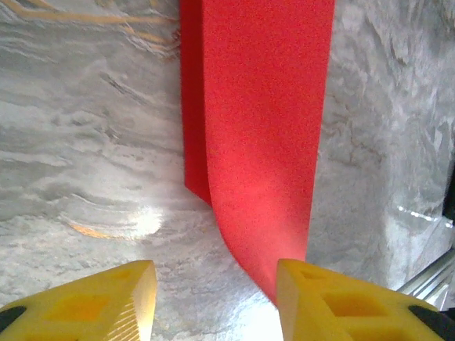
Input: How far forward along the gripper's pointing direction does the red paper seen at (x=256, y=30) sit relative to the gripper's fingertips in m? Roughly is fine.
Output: 0.08 metres forward.
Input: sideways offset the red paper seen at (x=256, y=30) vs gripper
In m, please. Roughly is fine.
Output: 0.02 metres right, roughly.
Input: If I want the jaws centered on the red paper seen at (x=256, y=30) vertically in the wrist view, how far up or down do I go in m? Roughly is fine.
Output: Jog 0.07 metres up.
